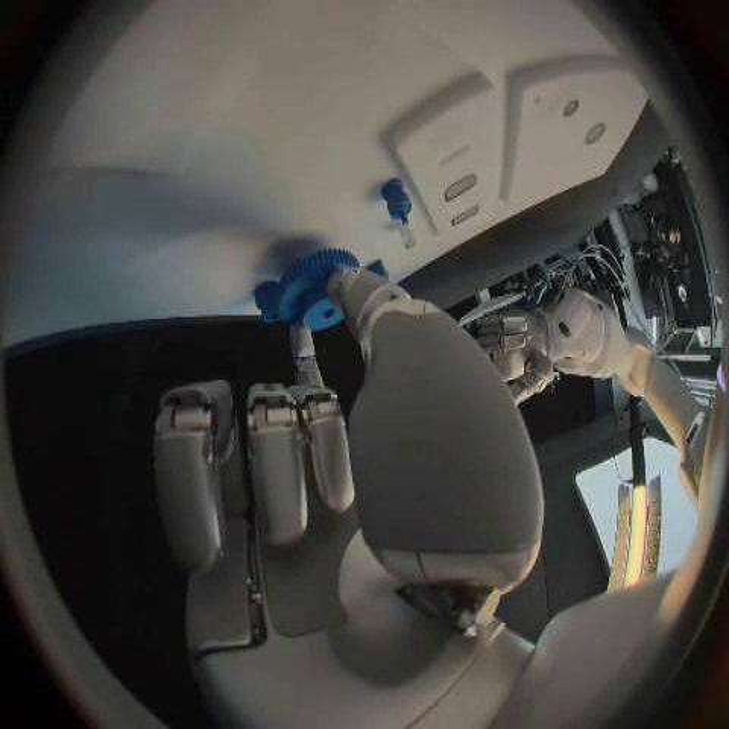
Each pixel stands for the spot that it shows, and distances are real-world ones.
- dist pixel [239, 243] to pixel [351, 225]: 70 mm
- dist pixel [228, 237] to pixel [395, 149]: 90 mm
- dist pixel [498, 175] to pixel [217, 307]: 224 mm
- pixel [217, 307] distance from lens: 139 mm
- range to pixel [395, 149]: 72 mm
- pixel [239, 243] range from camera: 95 mm
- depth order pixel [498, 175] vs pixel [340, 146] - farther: pixel [498, 175]
